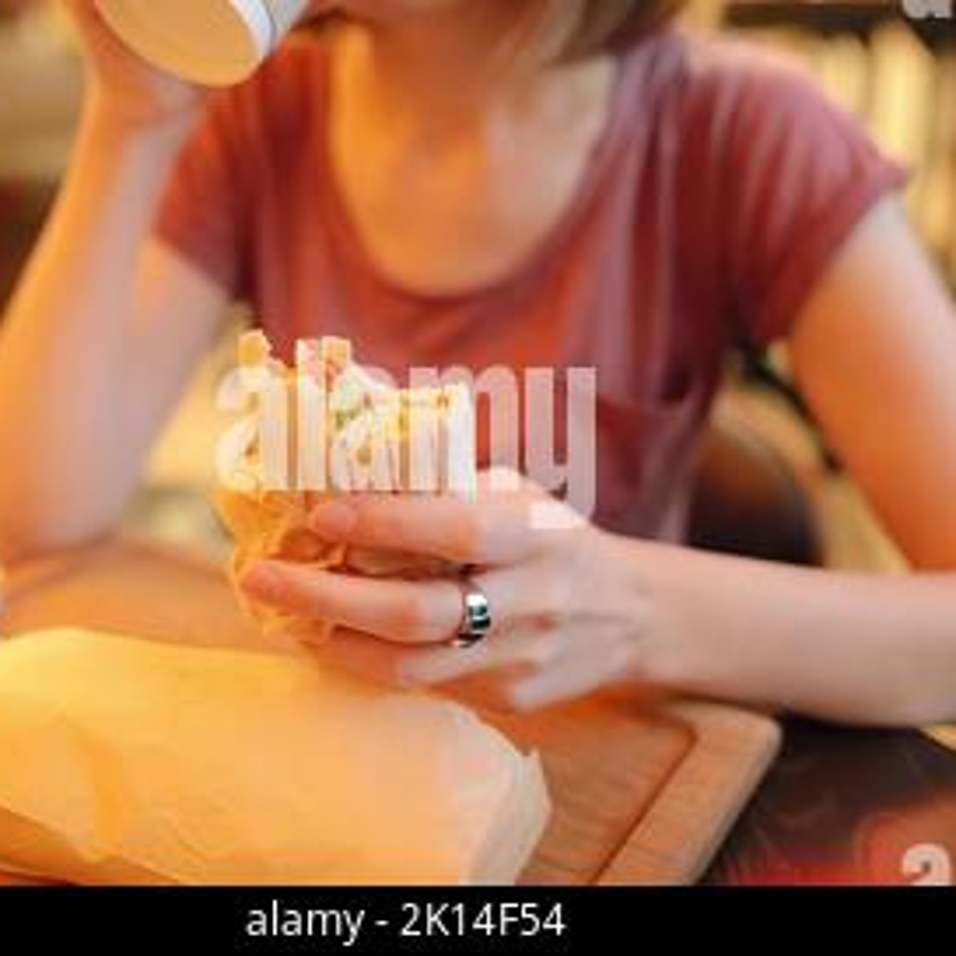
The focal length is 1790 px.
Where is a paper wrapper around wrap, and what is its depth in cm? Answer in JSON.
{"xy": [194, 772], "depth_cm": 58.0}
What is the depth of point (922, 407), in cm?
74.3
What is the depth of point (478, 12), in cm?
79.5
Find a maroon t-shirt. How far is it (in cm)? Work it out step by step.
Location: (600, 278)
Opposite edges: (159, 229), (831, 250)
Span in pixels = sqrt((831 - 159)^2 + (250 - 229)^2) = 672 px
Actual span: about 31.6 cm
Distance from the camera = focal length * actual span / span in pixels = 1790 * 31.6 / 672 = 84.2 cm
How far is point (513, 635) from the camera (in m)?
0.60
